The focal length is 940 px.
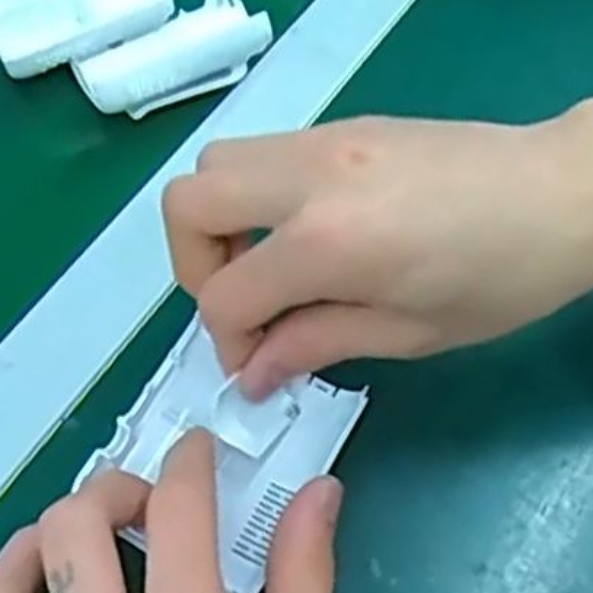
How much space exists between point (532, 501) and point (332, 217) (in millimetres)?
131

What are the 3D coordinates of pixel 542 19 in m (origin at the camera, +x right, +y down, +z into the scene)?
(0.143, -0.161, 0.540)

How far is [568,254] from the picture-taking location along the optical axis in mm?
268

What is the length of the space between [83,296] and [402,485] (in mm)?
140

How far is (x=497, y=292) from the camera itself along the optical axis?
0.271 m

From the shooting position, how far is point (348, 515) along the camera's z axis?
1.071 feet

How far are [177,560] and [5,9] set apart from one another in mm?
287

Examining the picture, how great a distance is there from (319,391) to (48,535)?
4.24 inches

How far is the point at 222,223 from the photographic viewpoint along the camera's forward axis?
0.946 ft

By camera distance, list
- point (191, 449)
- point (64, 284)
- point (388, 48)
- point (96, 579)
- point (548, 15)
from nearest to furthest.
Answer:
point (96, 579)
point (191, 449)
point (64, 284)
point (548, 15)
point (388, 48)

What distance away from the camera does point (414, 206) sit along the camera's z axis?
10.41 inches

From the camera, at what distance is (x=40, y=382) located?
35.1 cm

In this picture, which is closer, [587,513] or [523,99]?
[587,513]

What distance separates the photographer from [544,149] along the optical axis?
11.22 inches

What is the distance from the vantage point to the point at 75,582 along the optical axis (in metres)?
0.257

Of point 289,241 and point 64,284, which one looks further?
point 64,284

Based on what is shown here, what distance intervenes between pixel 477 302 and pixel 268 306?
6.1 cm

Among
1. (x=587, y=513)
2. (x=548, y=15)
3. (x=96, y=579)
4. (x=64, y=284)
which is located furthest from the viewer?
(x=548, y=15)

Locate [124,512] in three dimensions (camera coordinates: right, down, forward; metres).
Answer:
(-0.051, 0.064, 0.285)

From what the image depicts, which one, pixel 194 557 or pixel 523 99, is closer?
pixel 194 557

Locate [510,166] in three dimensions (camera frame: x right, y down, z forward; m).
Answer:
(0.063, -0.038, 0.277)

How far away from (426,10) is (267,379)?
34.5cm

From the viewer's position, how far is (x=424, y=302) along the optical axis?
273mm
